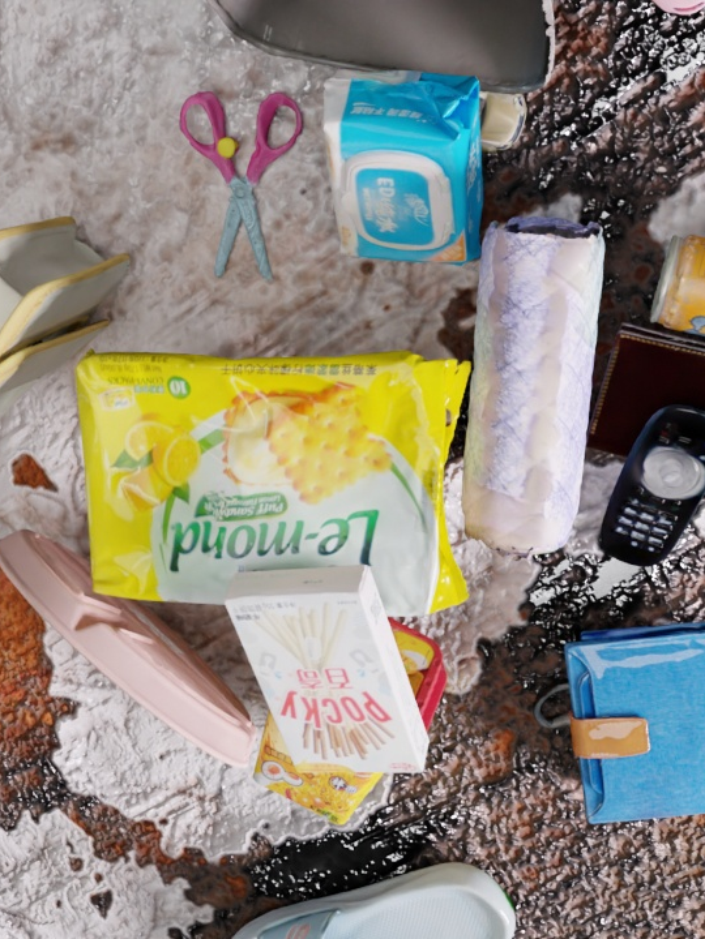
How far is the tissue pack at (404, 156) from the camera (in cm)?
72.9
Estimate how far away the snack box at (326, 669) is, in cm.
72.1
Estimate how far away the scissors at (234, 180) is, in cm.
80.9
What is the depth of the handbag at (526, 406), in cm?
73.3
